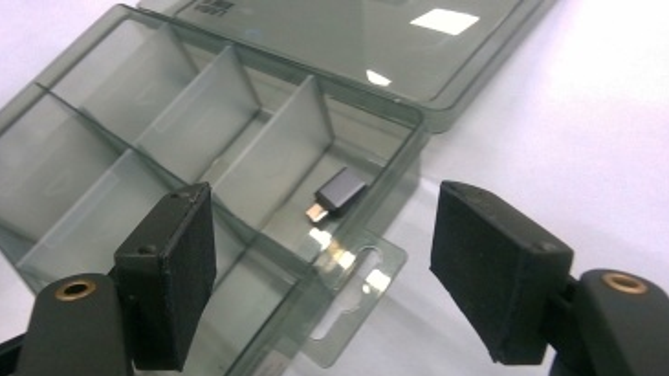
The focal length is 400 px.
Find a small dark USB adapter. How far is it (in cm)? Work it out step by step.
Position in the image: (343, 188)
Edges: (311, 220), (354, 177)
Size in the image = √((354 − 311)² + (220 − 177)²) = 61 px
True size ≈ 2.5 cm
Depth = focal length × true size / size in the image = 400 × 2.5 / 61 = 16.4 cm
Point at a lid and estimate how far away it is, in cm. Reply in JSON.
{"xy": [416, 50], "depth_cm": 20.1}
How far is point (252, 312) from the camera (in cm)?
16.1
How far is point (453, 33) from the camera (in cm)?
19.9
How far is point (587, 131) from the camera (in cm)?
15.7
